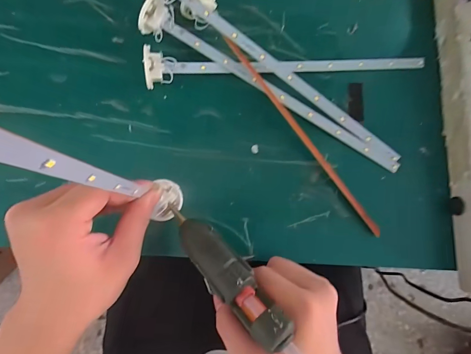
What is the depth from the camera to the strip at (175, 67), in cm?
30.1
